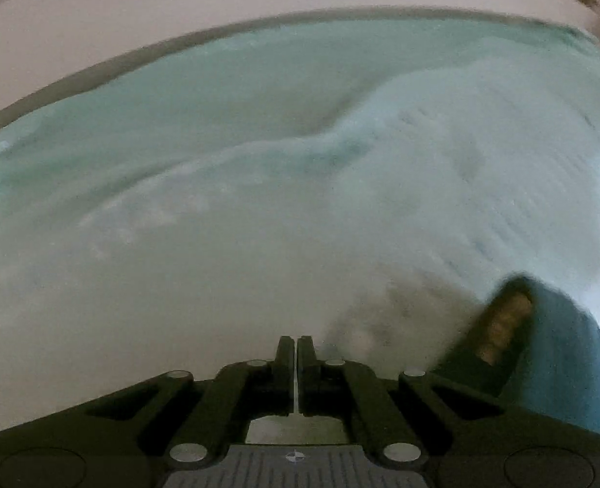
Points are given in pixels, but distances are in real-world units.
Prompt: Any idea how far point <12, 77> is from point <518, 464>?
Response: roughly 408 mm

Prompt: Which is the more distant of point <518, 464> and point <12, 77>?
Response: point <12, 77>

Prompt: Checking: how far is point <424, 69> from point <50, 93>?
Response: roughly 373 mm

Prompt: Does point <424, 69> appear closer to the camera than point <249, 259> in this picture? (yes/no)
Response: no

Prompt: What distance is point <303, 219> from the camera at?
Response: roughly 217 mm

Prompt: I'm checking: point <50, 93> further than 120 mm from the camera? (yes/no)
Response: yes

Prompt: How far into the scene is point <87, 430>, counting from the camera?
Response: roughly 57 mm

